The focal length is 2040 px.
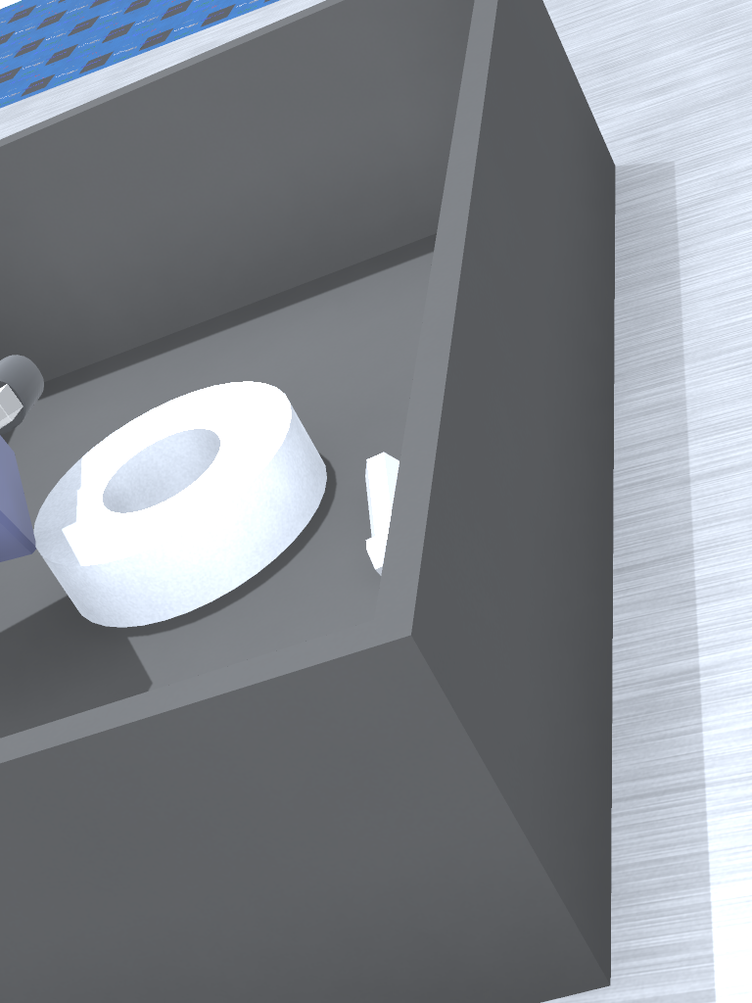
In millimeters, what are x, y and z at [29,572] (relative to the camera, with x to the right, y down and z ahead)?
(-88, 18, 520)

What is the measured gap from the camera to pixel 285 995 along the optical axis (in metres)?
0.330

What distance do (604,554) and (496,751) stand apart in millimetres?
111

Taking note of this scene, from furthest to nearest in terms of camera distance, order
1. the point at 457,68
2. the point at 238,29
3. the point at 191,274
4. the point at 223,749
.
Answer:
the point at 238,29
the point at 191,274
the point at 457,68
the point at 223,749

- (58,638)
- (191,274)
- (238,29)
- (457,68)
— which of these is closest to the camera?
(58,638)

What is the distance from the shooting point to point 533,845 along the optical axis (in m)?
0.307

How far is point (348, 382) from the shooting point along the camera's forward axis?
52.6 cm

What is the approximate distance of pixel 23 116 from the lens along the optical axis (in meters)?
0.880

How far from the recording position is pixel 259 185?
57.4 cm

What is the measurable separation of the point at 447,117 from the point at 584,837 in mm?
275

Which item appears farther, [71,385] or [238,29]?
[238,29]

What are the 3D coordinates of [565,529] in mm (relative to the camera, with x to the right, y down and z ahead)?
(36, 5, 386)

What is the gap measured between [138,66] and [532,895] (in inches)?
24.19

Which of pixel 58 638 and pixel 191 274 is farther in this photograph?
pixel 191 274

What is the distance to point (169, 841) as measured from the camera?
0.313m

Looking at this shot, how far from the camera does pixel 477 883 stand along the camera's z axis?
312mm

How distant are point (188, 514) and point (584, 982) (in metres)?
0.177

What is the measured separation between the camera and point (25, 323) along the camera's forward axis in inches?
23.92

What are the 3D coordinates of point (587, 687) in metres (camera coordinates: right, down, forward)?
(0.038, 0.033, 0.365)

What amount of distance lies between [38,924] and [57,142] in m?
0.301

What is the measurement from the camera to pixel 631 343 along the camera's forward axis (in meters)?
0.483

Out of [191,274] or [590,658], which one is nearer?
[590,658]

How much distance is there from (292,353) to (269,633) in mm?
131
